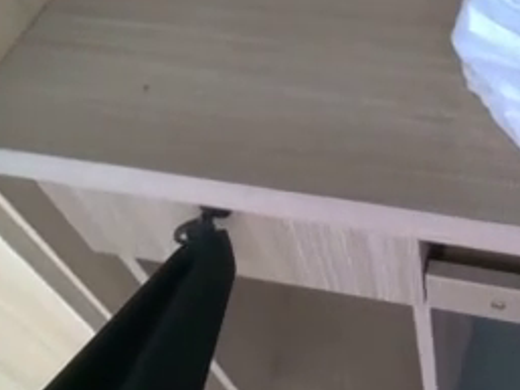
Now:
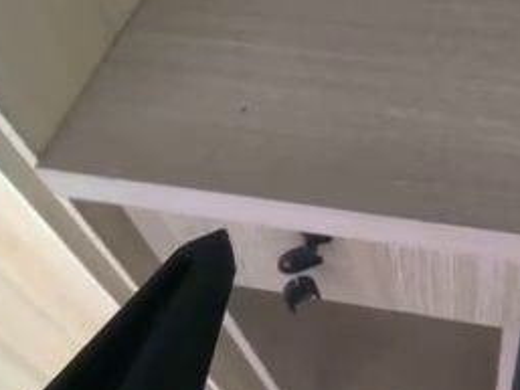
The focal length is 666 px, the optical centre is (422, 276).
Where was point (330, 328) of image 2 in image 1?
[284, 315]
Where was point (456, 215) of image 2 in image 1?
[334, 188]
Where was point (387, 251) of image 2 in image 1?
[284, 226]
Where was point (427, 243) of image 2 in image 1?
[311, 215]
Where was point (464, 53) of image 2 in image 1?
[362, 36]
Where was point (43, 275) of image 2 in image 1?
out of view
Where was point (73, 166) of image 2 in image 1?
out of view
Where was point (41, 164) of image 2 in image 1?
out of view
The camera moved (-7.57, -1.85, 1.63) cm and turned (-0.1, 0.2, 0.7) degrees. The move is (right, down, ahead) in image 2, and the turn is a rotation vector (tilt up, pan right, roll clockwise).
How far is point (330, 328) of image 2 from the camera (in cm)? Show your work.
Match in image 1: (284, 315)
Lens distortion: small
Corrected for the turn = (284, 315) rotated by (0.1, -0.2, -0.7) degrees = (282, 316)
Shift in x = 282 − 330 = -48 px
Pixels from centre = 282 − 422 = -140 px
Depth = (focal length × move right − pixels from centre × move ahead) / shift = (666 × (-7.57) − (-140) × 1.63) / (-48) = (-5041.62 − (-228.2)) / (-48) = -4813.42 / (-48) = 100.3 cm
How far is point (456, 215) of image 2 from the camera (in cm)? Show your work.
Match in image 1: (334, 188)
Lens distortion: small
Corrected for the turn = (334, 188) rotated by (0.1, -0.2, -0.7) degrees = (331, 188)
Shift in x = 331 − 456 = -125 px
Pixels from centre = 331 − 422 = -91 px
Depth = (focal length × move right − pixels from centre × move ahead) / shift = (666 × (-7.57) − (-91) × 1.63) / (-125) = (-5041.62 − (-148.33)) / (-125) = -4893.29 / (-125) = 39.1 cm
